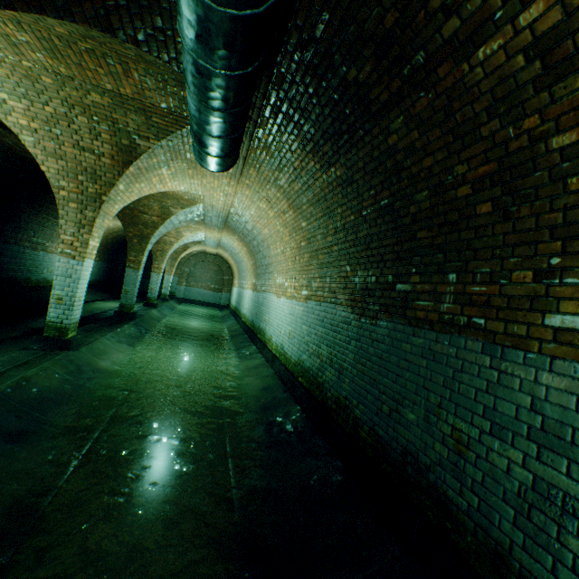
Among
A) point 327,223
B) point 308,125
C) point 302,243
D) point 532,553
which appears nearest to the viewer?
point 532,553

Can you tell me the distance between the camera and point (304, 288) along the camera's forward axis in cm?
656

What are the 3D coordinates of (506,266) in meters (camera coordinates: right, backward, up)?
(1.61, -2.15, 0.17)

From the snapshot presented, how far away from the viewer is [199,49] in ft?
6.49

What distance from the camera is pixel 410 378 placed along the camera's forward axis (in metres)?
2.96

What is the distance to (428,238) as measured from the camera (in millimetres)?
2922

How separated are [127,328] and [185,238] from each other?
7329mm

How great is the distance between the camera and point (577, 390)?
167cm

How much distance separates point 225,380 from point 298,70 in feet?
19.9

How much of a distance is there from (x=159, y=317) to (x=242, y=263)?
5.53 m

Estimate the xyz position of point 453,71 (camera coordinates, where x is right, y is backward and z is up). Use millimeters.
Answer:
(1229, -2166, 1628)

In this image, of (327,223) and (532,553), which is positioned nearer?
(532,553)

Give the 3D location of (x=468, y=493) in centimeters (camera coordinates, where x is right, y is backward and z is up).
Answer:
(134, -218, -153)

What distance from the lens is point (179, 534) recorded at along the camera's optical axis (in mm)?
2684

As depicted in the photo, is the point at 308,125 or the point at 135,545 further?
the point at 308,125

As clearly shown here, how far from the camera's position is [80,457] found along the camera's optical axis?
3283 millimetres

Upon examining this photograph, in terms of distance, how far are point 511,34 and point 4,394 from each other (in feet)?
20.0

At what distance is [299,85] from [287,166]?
1.79m

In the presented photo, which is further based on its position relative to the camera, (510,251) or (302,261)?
(302,261)

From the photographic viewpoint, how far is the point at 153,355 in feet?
25.9

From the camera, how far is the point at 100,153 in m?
5.25

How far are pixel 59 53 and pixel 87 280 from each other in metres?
3.99

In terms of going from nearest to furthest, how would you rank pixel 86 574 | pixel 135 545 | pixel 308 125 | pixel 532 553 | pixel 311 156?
pixel 532 553 → pixel 86 574 → pixel 135 545 → pixel 308 125 → pixel 311 156
